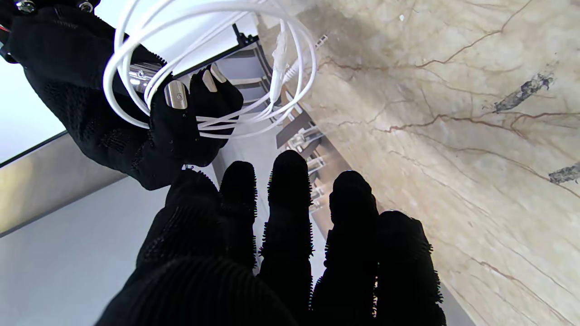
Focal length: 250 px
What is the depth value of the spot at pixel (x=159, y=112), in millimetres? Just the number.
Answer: 112
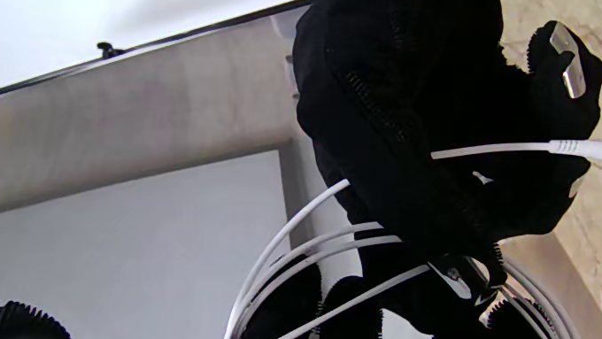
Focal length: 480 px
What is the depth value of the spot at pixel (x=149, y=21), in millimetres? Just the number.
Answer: 1619
